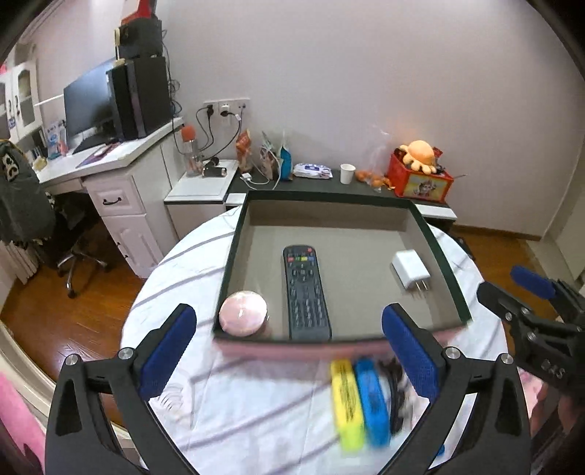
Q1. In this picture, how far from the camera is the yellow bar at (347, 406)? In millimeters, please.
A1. Around 167 millimeters

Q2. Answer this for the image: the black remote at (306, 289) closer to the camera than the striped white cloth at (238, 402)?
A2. No

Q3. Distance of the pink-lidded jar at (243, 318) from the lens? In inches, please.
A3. Around 7.6 inches

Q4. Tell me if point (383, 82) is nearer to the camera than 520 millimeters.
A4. No

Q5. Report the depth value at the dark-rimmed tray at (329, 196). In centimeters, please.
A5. Around 34.3 centimeters

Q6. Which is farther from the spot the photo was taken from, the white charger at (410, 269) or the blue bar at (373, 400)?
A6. The white charger

